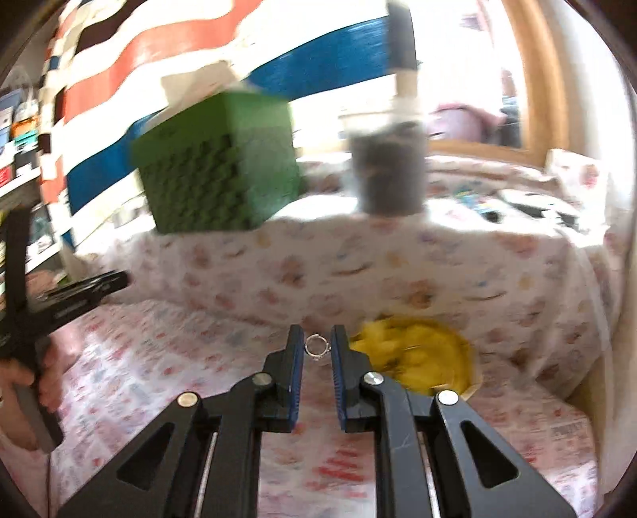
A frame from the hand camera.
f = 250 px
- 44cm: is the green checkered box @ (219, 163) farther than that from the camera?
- No
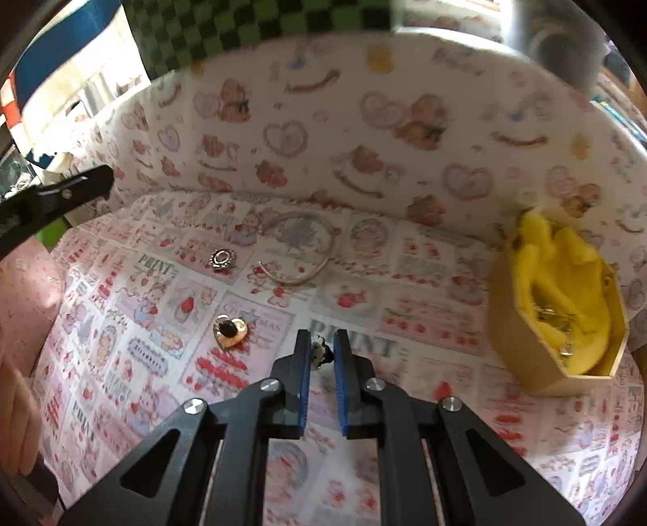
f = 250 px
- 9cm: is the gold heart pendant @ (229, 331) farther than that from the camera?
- Yes
